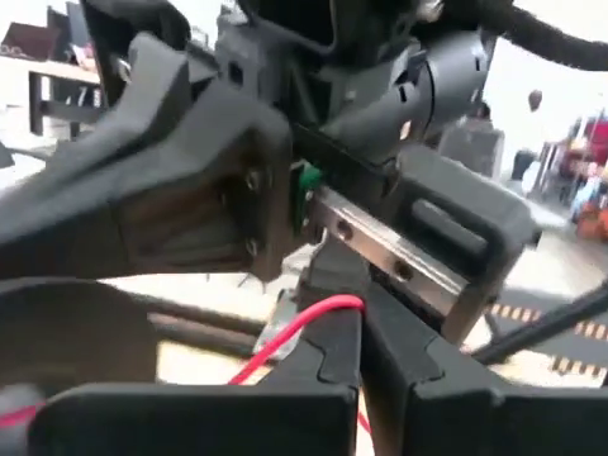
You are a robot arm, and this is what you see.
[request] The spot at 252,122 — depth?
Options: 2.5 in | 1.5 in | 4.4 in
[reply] 4.4 in
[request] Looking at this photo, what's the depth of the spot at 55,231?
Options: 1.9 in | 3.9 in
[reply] 3.9 in
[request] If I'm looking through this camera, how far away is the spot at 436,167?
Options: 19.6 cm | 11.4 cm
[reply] 11.4 cm
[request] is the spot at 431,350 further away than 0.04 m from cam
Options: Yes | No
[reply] Yes
